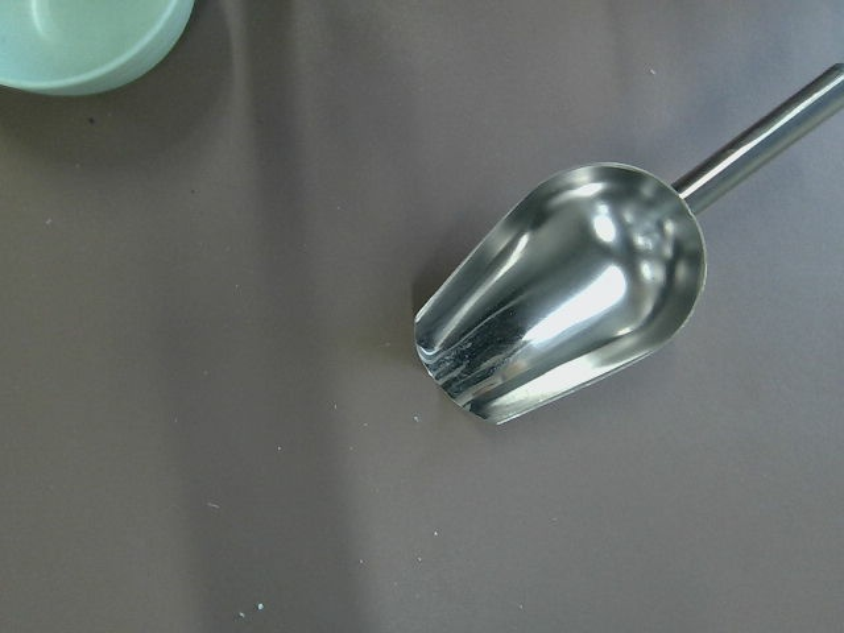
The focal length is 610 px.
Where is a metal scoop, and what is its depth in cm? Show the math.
Location: (587, 276)
Edges: (609, 164), (685, 322)
Apparent size = sqrt((685 - 609)^2 + (322 - 164)^2) = 175 px
Real size ≈ 8.4 cm
Distance from the camera = focal length * real size / apparent size = 610 * 8.4 / 175 = 29.3 cm
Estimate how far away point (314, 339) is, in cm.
32.8
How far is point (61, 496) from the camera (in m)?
0.33
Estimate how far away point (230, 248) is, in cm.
32.6
